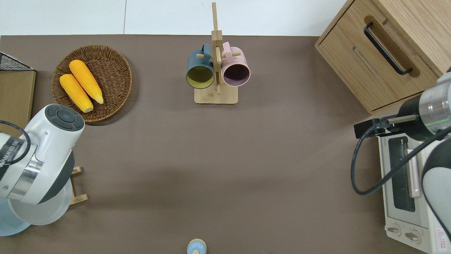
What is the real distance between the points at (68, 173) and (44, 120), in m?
0.105
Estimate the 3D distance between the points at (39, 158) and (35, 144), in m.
0.058
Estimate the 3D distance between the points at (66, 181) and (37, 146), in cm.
7.9
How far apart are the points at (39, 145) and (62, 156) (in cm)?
4.2
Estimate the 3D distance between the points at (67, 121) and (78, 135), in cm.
3.2
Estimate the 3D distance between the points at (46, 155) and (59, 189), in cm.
6.7
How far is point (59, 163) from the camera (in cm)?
43.6
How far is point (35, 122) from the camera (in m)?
0.448
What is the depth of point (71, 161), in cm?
46.9
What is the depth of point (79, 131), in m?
0.468
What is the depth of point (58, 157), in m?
0.435
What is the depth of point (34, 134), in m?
0.448
